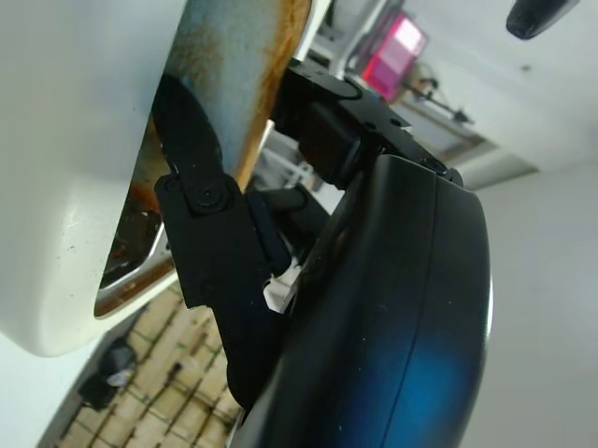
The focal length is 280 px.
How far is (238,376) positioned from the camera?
6.5 cm

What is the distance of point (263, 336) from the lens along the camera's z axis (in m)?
0.067

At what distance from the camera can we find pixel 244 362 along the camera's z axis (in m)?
0.065
